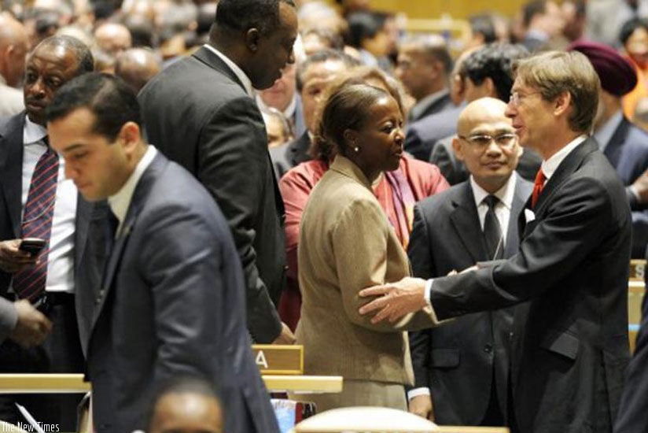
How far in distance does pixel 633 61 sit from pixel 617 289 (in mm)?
13085

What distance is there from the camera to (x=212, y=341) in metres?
7.93

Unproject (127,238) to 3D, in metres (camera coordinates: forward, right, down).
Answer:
(8.13, -0.53, 0.06)

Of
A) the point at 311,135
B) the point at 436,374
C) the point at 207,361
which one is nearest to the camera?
the point at 207,361

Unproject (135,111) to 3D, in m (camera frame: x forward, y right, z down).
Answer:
(8.34, -0.52, -0.29)

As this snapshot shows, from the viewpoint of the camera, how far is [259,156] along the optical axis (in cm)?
1001

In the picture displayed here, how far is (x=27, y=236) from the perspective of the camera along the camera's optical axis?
11.7 metres

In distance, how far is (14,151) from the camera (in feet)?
39.2

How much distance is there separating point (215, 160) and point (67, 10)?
15.0 m

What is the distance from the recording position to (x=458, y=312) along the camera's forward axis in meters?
10.7

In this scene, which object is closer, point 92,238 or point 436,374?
point 92,238

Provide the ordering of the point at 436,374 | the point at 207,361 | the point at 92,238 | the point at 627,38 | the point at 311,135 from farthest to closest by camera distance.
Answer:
the point at 627,38
the point at 311,135
the point at 436,374
the point at 92,238
the point at 207,361

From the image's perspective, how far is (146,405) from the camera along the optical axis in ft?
26.5

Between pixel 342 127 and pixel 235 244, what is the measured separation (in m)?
1.09

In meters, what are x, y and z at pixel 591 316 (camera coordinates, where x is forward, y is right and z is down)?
(10.31, 0.92, 0.34)

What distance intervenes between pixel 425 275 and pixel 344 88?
1238mm

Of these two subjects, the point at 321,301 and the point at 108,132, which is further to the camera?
the point at 321,301

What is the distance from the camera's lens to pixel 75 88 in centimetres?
831

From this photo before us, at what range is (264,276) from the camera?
34.5ft

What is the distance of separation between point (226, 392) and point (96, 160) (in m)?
0.73

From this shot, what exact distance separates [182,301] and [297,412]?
241 centimetres

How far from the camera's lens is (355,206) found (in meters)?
10.2
